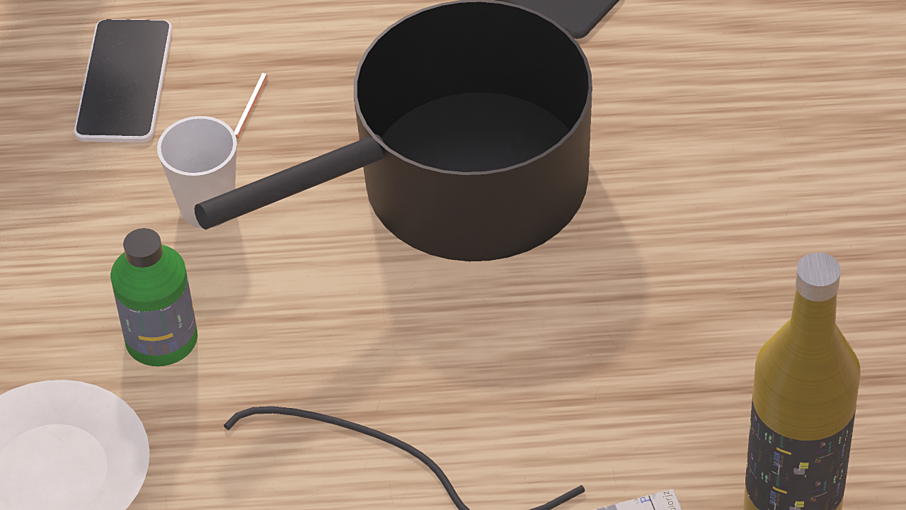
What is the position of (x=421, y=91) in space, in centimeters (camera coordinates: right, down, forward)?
(-2.8, -14.4, 230.7)

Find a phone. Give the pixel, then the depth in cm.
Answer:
(123,81), 234.6 cm

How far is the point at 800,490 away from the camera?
1.95m

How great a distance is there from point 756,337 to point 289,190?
1.318 feet

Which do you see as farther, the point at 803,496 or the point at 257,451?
the point at 257,451

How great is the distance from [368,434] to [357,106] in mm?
278

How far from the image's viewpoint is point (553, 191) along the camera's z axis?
217.4 cm

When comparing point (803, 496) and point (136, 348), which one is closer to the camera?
point (803, 496)

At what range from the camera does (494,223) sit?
7.121 ft

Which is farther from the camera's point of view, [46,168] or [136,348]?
[46,168]

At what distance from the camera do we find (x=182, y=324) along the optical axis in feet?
6.98

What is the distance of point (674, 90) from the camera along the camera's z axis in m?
2.33

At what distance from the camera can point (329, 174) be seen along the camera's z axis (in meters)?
2.12

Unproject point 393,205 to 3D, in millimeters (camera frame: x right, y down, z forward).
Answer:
(-50, -42, 2195)

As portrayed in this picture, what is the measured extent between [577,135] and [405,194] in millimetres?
151

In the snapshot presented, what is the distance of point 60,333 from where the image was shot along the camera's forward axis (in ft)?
7.14

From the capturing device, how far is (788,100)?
231.1 centimetres

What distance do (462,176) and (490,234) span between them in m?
0.08
